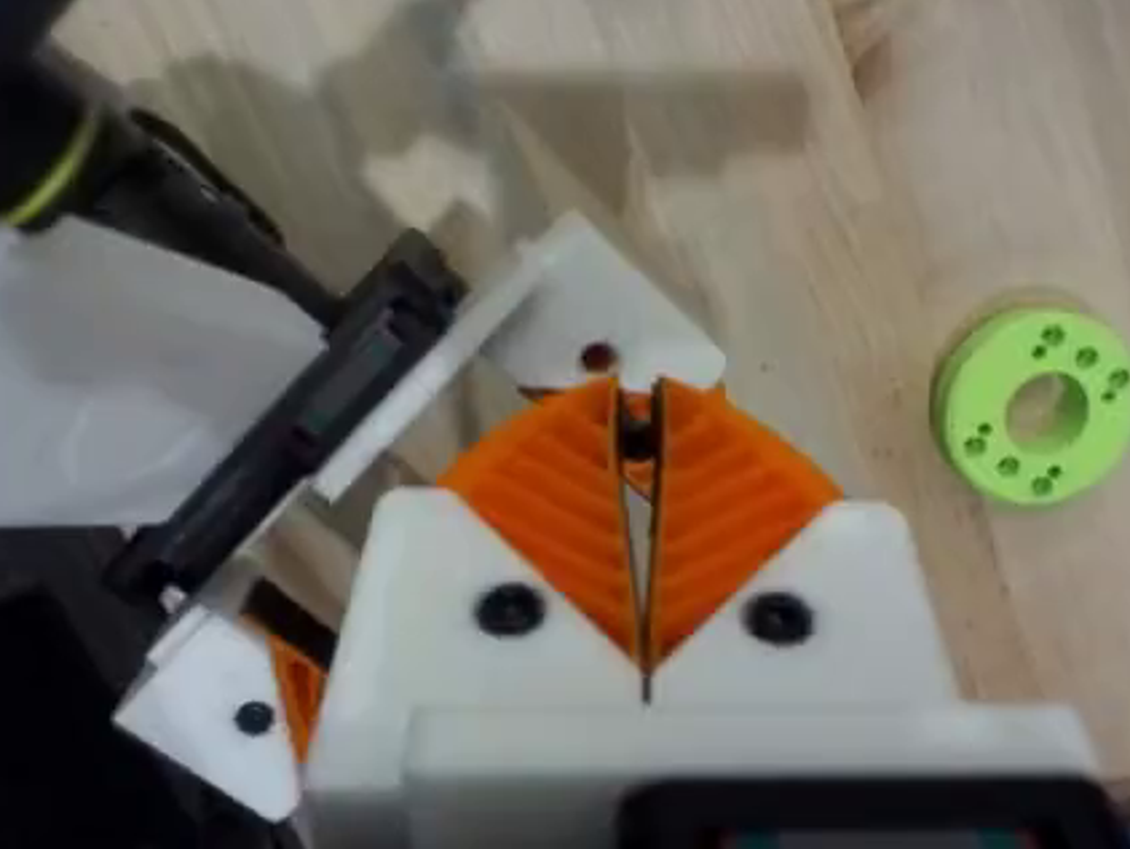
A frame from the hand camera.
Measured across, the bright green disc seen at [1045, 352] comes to 9 cm.
